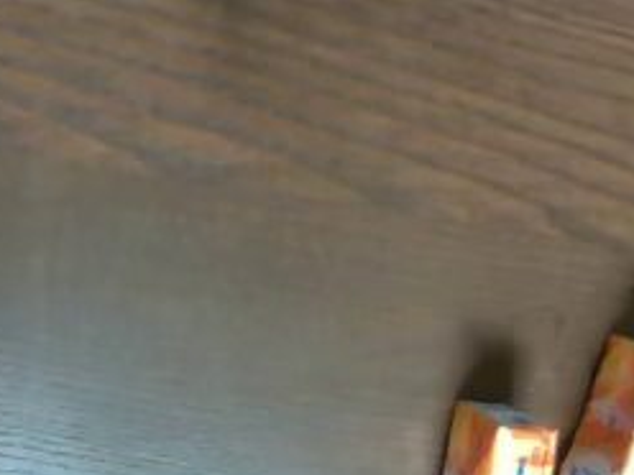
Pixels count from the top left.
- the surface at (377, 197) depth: 34.8cm.
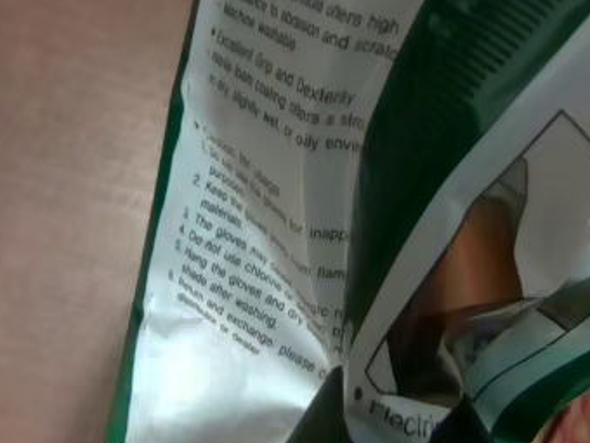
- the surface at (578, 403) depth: 17.1cm.
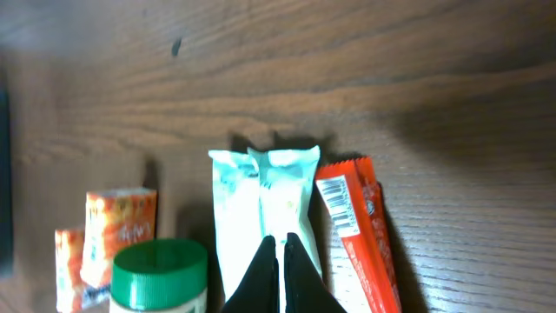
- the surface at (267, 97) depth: 19.8cm.
